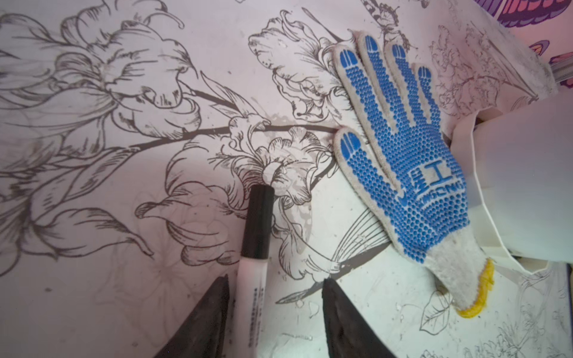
How much is the width of the black pen cap? Measure in cm.
1.2 centimetres
Next, the distance between the blue dotted glove seen at [410, 185] and the white pen seen at [251, 276]. Measure in cm.
14.4 centimetres
